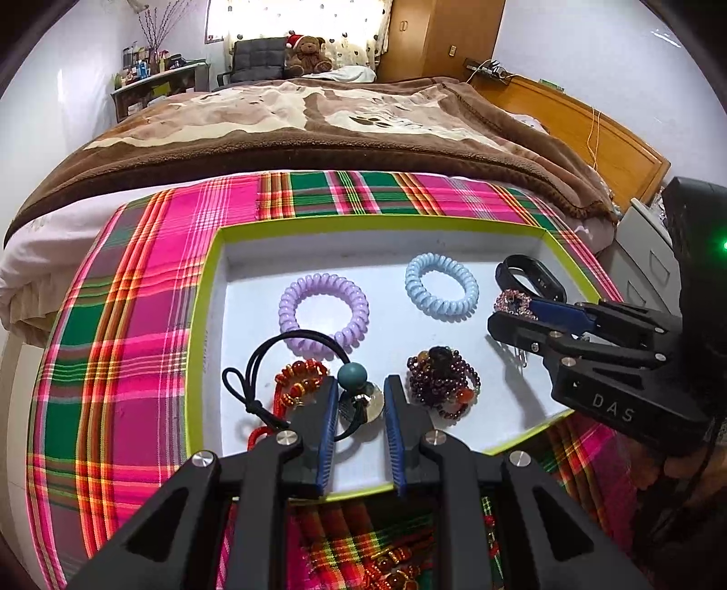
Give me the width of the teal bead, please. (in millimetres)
13
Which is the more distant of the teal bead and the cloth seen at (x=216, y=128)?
cloth
